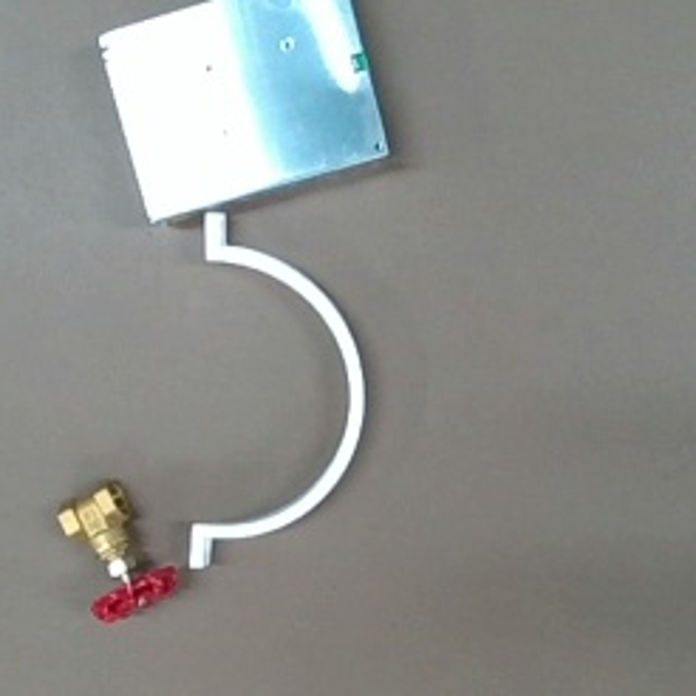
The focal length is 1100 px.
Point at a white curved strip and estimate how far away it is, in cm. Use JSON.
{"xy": [219, 250], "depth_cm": 59.7}
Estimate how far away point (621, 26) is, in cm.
58.2
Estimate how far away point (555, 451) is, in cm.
61.9
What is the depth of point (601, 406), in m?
0.614
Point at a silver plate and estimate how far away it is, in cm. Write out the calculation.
Pixel: (244, 89)
Opposite edges: (123, 128), (365, 59)
Size in pixels = √((365 - 123)² + (128 - 59)²) = 252 px
Real size ≈ 13.0 cm
Depth = focal length × real size / size in pixels = 1100 × 13.0 / 252 = 56.7 cm
